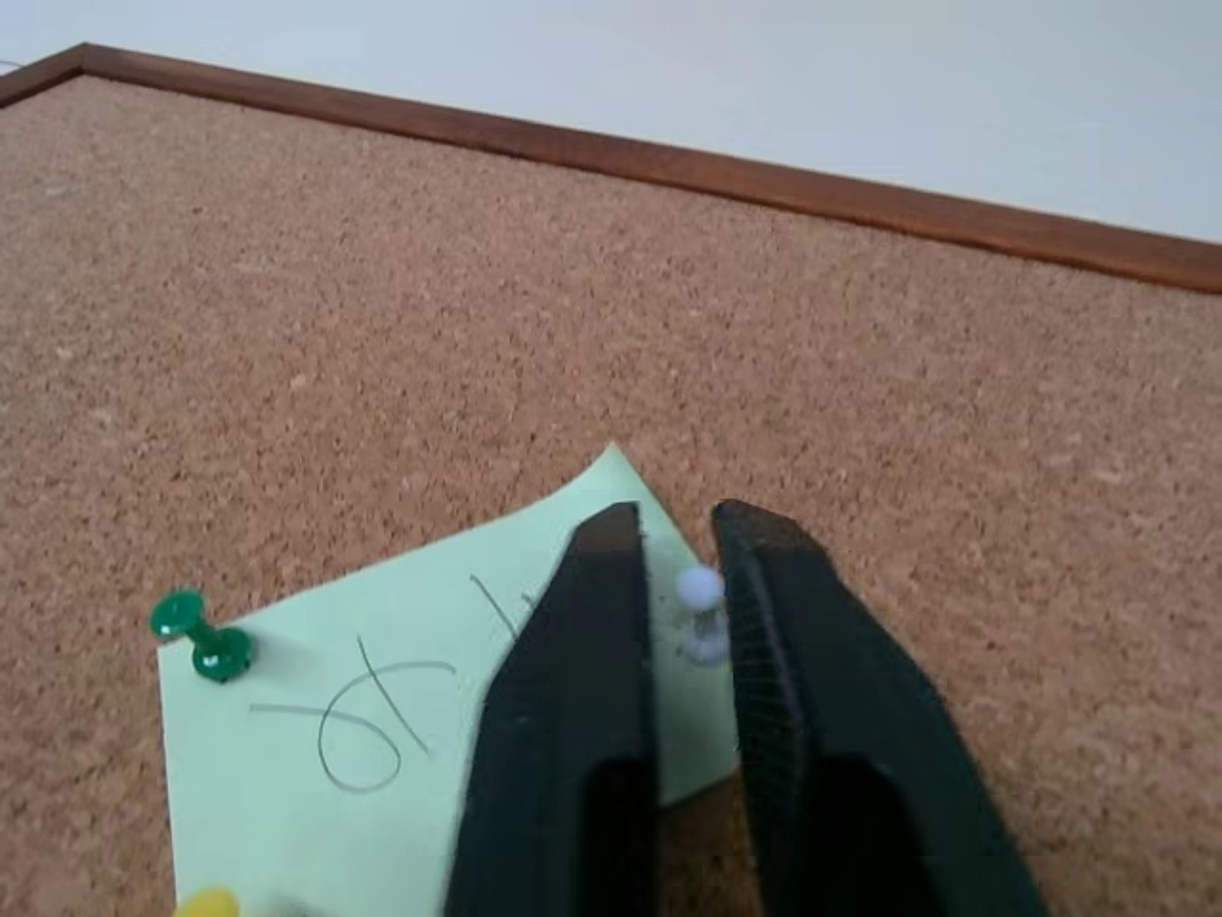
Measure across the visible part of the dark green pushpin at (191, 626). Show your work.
True size ~ 1.5 cm
Opposite edges: (162, 599), (243, 673)
Size in pixels = sqrt((243 - 162)**2 + (673 - 599)**2) = 110 px
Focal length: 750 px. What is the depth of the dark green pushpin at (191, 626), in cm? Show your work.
Distance from the camera = focal length * true size / size in pixels = 750 * 1.5 / 110 = 10.2 cm
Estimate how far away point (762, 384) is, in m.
0.14
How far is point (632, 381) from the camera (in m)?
0.14
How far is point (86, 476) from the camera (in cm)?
13.0
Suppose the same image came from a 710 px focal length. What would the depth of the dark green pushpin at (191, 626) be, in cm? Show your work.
Distance from the camera = focal length * true size / size in pixels = 710 * 1.5 / 110 = 9.7 cm
